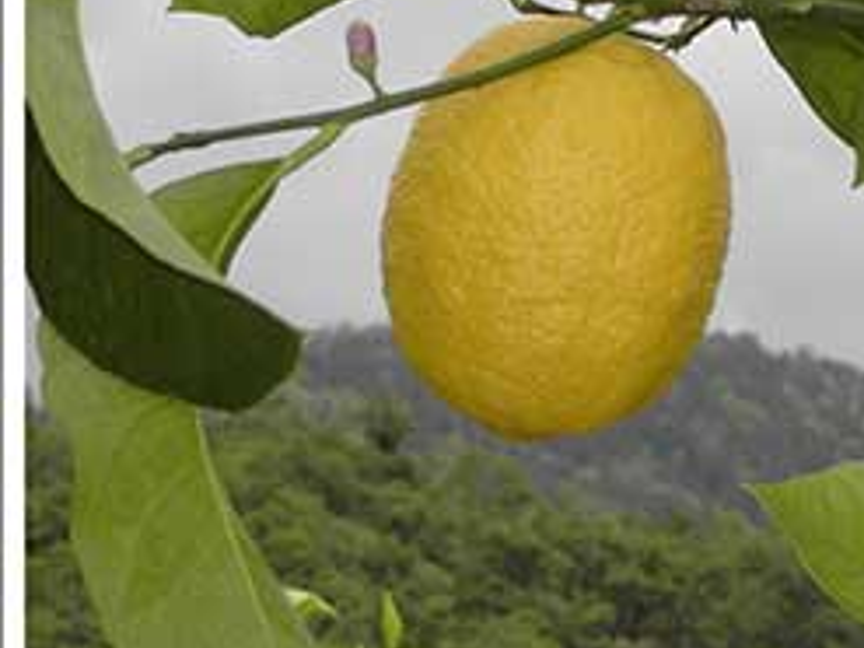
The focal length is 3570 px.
**Which is nearest the camera out of the green leaf located at x=92, y=183 and the lemon located at x=557, y=232?**
the green leaf

**How wide should I open the fingers to get around the lemon located at x=557, y=232 (centimetres)? A rough figure will do.**
about 7 cm

**Length of the straight line joining the lemon located at x=557, y=232 and the green leaf located at x=92, y=183 (centimetres)? A rough figure will do.**
about 19 cm

